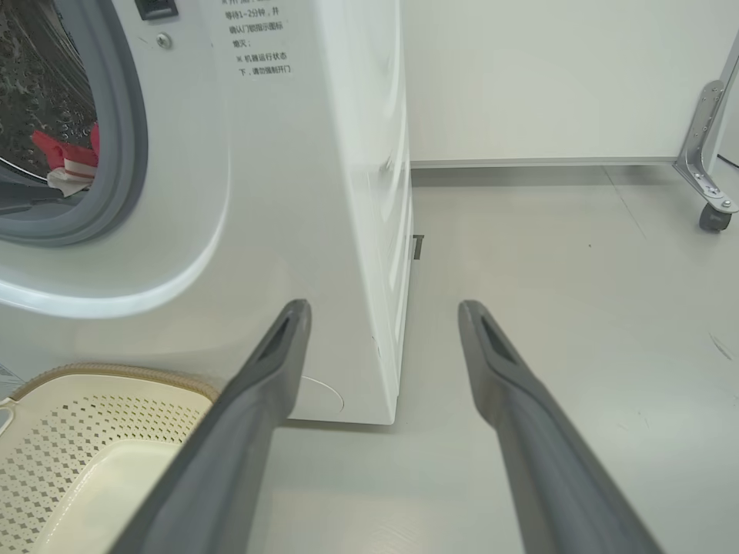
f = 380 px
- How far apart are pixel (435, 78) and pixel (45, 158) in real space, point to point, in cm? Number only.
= 63.7
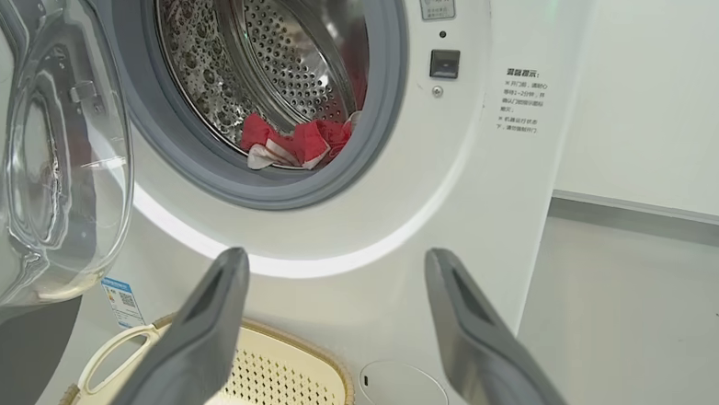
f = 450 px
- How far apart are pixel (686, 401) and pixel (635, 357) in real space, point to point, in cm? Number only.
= 8.7
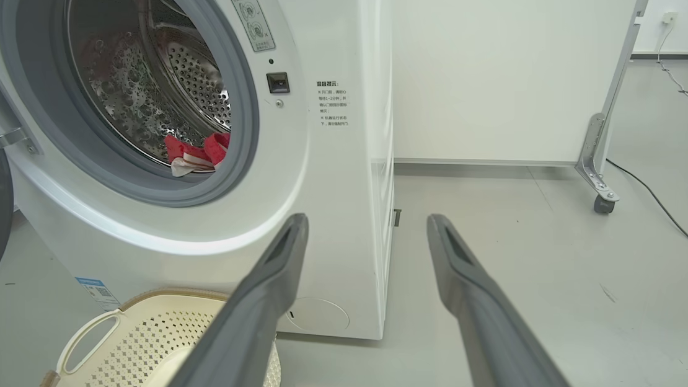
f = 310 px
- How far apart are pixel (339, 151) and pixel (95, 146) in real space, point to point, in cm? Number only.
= 38.5
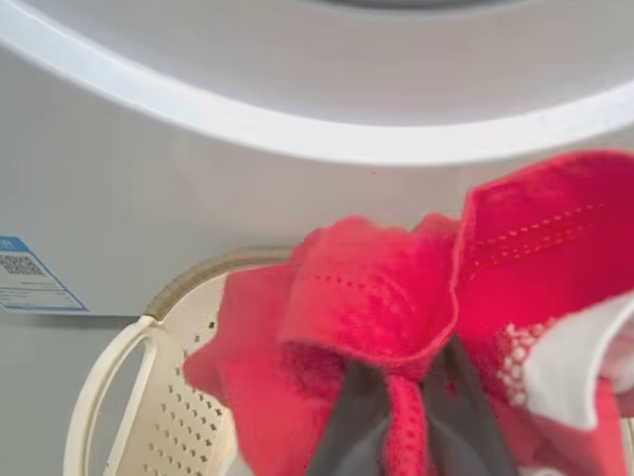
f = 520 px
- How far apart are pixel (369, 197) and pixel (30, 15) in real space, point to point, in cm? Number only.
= 17.5
